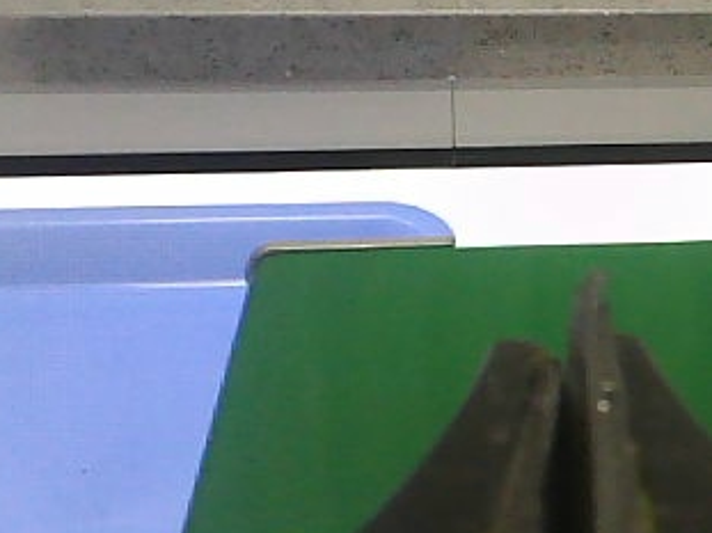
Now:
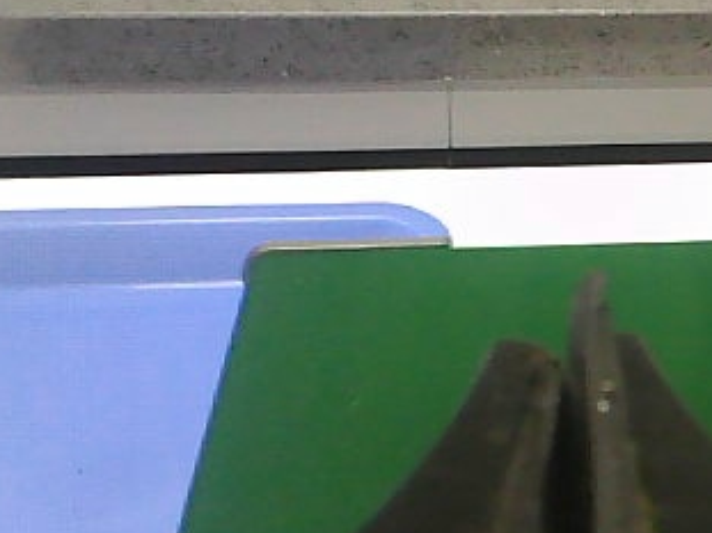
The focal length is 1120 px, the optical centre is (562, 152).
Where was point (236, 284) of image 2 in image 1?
[240, 284]
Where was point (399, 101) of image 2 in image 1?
[402, 101]
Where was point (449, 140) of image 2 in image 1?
[453, 140]
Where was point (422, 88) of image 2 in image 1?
[425, 87]
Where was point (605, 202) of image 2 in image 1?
[609, 202]
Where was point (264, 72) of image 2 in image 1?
[267, 71]
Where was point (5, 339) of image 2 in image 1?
[8, 339]
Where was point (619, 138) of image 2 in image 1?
[622, 138]
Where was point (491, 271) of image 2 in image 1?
[495, 271]
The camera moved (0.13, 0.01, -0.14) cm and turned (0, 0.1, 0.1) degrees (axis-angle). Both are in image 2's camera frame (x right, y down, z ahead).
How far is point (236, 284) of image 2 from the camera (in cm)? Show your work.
Match in image 1: (240, 284)
Lens distortion: small
Without the rotation = (240, 284) rotated by (0, -0.1, -0.1) degrees = (238, 285)
Parallax in x = 238 - 236 = 2 px, too small to triangulate
Depth ~ 52.4 cm
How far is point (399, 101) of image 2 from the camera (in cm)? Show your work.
Match in image 1: (402, 101)
Lens distortion: small
Without the rotation = (402, 101) rotated by (0, -0.1, -0.1) degrees = (400, 101)
Parallax in x = 400 - 399 = 1 px, too small to triangulate
Depth ~ 60.7 cm
